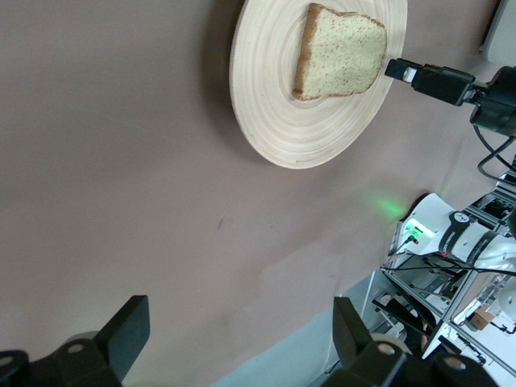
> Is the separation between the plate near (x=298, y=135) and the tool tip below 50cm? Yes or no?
Yes.
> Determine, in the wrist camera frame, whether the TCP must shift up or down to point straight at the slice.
Up.
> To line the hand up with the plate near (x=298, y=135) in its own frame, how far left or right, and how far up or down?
Right 6.7cm, up 12.8cm.
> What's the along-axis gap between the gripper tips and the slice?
27.5cm.
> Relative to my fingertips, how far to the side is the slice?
Right 12.3cm.
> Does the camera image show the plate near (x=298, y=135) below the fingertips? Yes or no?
No.
